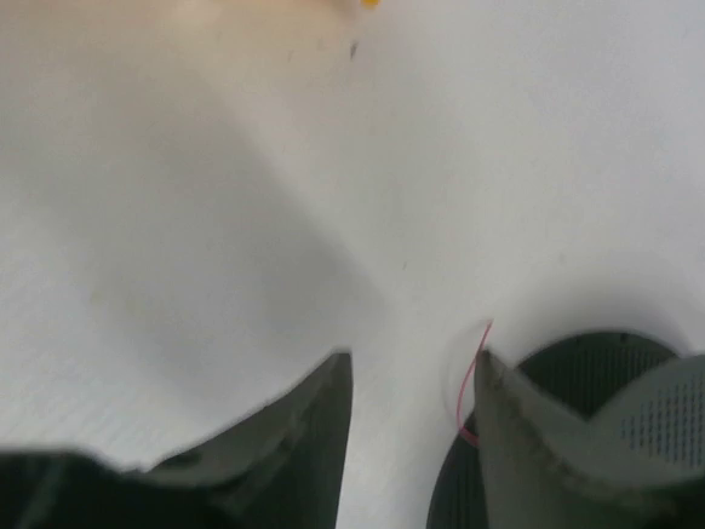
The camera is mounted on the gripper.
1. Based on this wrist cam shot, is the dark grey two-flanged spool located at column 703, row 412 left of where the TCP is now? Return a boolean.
False
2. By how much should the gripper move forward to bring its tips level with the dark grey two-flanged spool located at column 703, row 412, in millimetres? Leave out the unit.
11
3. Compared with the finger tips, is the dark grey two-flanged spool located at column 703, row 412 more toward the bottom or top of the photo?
Bottom
